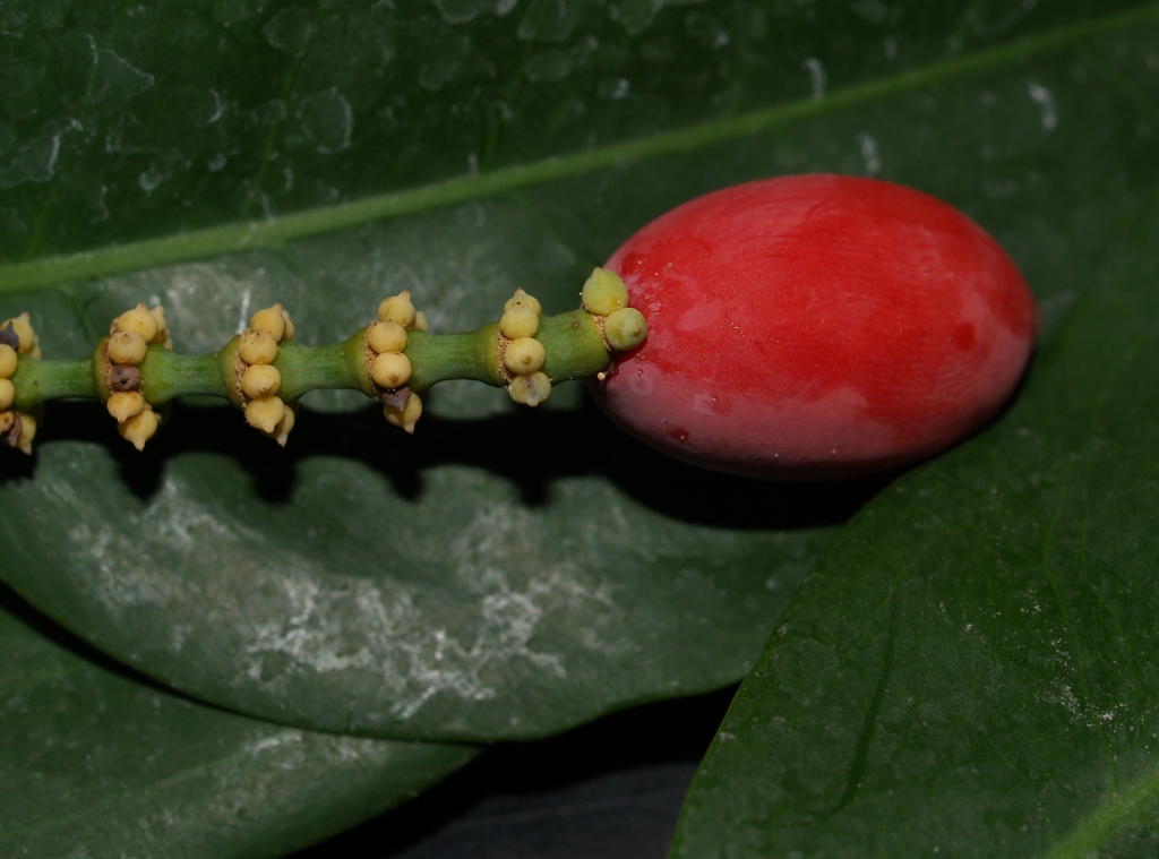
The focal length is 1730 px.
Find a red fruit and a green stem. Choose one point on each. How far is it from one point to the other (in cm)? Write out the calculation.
Red fruit: pixel (816, 328), depth: about 9.3 cm
Green stem: pixel (324, 367), depth: about 9.4 cm
Difference in the image plane: about 2.7 cm
Depth difference = 9.4 - 9.3 = 0.1 cm
Distance = sqrt(difference in the image plane^2 + depth difference^2) = sqrt(2.7^2 + 0.1^2) = 2.7 cm
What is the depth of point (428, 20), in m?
0.103
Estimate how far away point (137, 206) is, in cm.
10.2
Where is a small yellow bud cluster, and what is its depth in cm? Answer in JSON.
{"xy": [129, 370], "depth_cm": 9.4}
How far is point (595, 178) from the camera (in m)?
0.110
